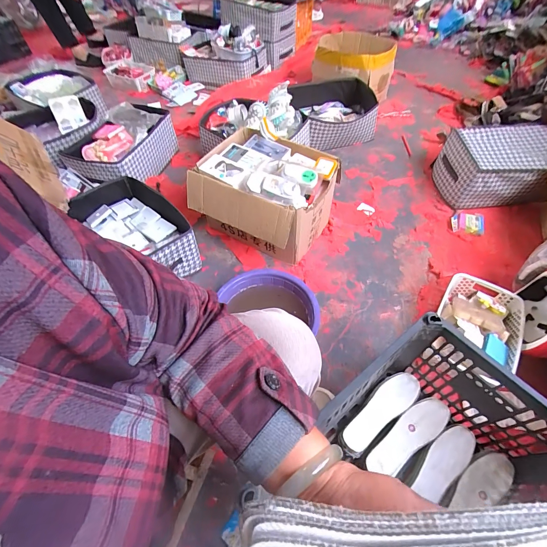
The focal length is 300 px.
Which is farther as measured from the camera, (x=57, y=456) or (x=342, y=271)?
(x=342, y=271)

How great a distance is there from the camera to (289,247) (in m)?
0.984

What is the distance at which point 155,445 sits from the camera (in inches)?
9.97

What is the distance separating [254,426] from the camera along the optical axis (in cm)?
26.6

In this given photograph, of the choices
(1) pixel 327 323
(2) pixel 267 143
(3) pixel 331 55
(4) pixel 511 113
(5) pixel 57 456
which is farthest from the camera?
(3) pixel 331 55

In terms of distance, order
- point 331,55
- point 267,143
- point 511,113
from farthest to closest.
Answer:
1. point 331,55
2. point 511,113
3. point 267,143

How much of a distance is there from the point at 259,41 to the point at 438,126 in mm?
1257

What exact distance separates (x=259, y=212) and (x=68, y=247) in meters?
0.699

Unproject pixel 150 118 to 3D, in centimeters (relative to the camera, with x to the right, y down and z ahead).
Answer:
(-59.8, -75.3, 145.8)

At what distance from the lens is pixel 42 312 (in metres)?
0.168

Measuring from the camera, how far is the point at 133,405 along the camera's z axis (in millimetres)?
236

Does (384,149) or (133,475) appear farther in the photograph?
(384,149)

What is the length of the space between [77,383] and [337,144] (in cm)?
150.3

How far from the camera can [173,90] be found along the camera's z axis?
202.1 cm

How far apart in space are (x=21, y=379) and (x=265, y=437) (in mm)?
185

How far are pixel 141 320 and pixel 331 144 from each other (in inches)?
56.25

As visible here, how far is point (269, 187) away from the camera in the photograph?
33.45 inches

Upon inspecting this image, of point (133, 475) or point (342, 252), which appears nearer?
point (133, 475)

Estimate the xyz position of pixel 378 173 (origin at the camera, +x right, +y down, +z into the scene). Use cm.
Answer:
(46.4, -44.4, 133.0)

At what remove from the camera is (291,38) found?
195.5 cm

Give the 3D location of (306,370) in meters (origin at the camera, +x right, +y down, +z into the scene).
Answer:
(0.039, 0.117, 0.359)

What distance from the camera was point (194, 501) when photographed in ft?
2.100

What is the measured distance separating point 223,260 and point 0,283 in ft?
3.058
